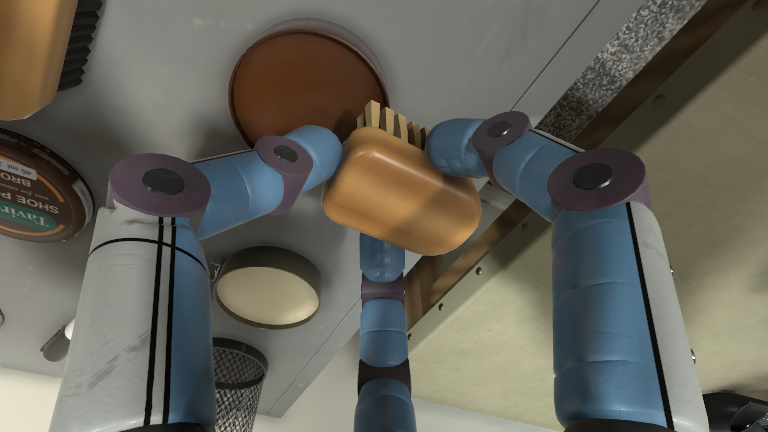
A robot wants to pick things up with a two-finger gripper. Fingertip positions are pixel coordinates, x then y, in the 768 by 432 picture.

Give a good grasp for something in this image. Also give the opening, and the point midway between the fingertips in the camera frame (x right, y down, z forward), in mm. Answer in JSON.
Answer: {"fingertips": [[206, 269], [331, 294]], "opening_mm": 90, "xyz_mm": [-82, 49, 273]}

